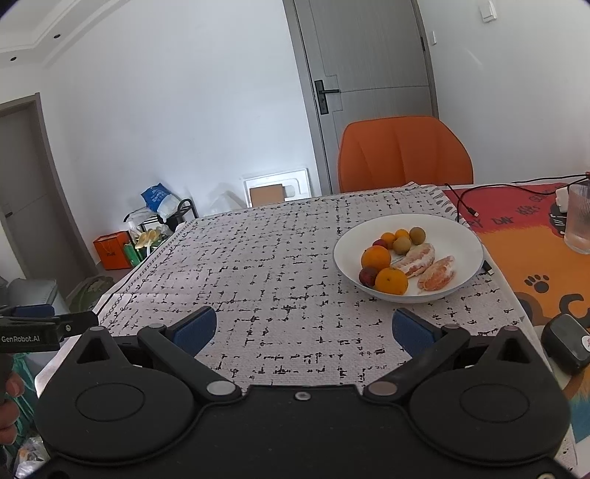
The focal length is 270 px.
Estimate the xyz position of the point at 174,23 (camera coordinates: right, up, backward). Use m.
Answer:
(-0.940, 1.614, -1.357)

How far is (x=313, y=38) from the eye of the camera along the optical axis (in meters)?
1.41

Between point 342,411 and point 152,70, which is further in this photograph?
point 152,70

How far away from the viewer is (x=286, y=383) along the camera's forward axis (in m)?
0.24

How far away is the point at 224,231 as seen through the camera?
0.61m

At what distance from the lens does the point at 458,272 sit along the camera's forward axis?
12.26 inches

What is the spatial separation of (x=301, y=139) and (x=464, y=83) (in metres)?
1.10

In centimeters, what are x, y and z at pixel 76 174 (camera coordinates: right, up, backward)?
(-224.4, 68.3, -197.3)

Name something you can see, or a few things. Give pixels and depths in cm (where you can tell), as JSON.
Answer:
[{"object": "white bowl", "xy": [453, 235], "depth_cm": 36.4}, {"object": "tabletop", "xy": [280, 265], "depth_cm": 44.1}, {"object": "orange chair", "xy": [405, 155], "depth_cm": 87.1}, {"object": "ribbed clear glass", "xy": [579, 217]}]

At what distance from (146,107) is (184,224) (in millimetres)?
1644

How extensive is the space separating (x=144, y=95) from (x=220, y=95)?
666 mm

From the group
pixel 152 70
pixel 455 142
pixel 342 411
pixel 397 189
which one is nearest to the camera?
pixel 342 411

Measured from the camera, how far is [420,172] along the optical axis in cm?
86.7

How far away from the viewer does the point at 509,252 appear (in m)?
0.35

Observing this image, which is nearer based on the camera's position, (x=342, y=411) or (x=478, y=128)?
(x=342, y=411)

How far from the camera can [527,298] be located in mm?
259

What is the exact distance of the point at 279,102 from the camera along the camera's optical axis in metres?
1.65

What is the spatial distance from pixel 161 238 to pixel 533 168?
2230 millimetres
